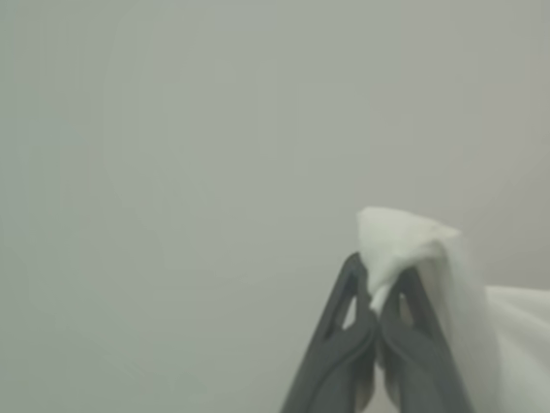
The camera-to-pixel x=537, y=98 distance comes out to 32.3 cm.
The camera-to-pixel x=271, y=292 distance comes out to 39.2 cm.
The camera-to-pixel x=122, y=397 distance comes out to 40.4 cm.
